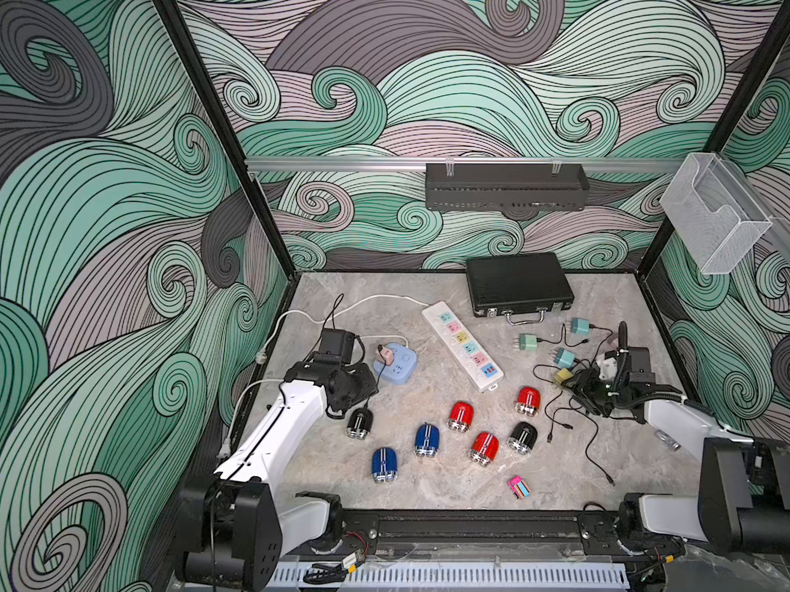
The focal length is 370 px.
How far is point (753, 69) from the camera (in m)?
0.798
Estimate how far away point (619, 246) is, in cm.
121.9
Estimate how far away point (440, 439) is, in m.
0.879
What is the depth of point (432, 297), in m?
1.173
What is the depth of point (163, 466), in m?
0.731
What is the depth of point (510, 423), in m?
0.904
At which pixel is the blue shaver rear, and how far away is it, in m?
(427, 435), 0.856 m
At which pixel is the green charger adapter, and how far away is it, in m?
(528, 342), 1.034 m
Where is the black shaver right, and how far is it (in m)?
(523, 438), 0.847 m
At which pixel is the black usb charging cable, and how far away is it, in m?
(563, 339), 1.056 m
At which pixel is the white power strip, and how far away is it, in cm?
(485, 372), 96.2 cm
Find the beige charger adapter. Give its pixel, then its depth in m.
(385, 355), 0.942 m
